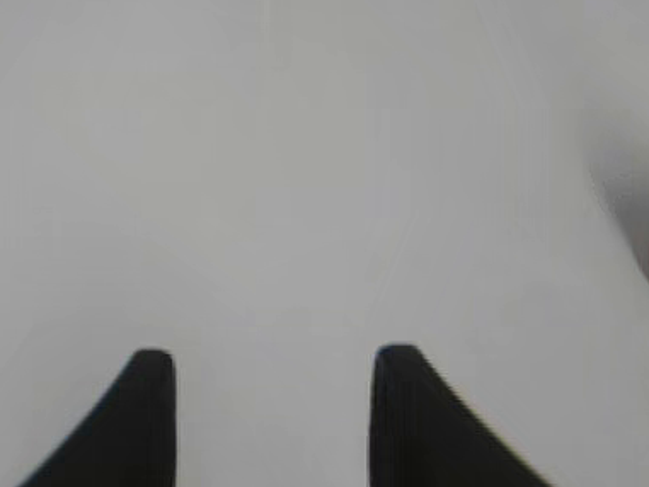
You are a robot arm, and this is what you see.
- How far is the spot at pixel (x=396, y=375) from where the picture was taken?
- Measured from the camera, the spot at pixel (x=396, y=375) is 11.0 centimeters away.
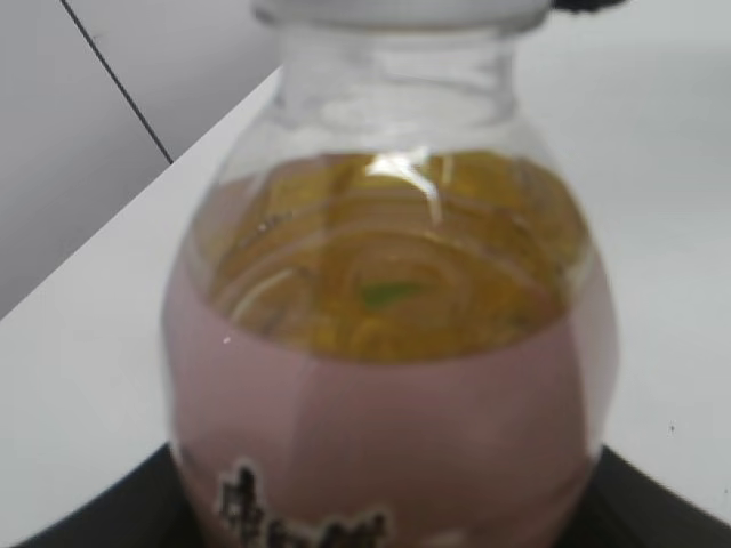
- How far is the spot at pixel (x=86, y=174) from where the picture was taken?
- Measured from the camera, the spot at pixel (x=86, y=174) is 51.5 centimeters away.
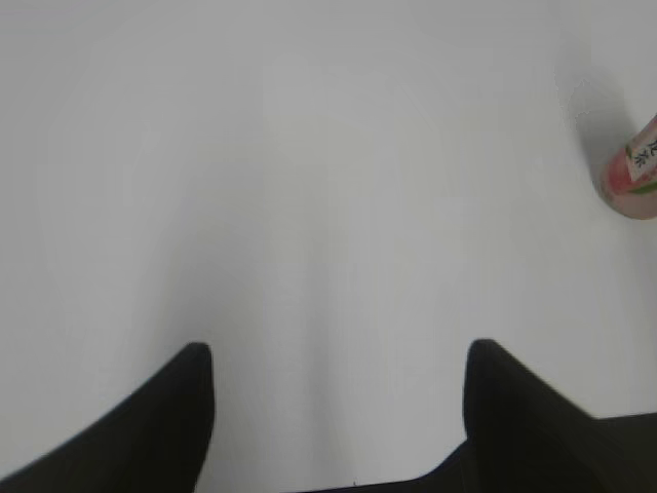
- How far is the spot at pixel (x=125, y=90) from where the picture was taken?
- Measured from the camera, the spot at pixel (x=125, y=90) is 47.6 centimeters away.
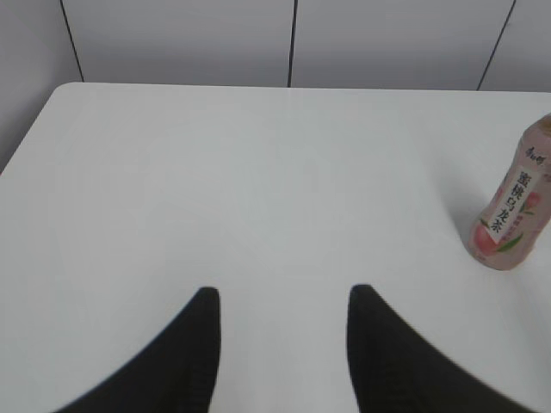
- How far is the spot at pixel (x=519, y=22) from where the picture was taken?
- Measured from the camera, the spot at pixel (x=519, y=22) is 77.9 centimeters away.
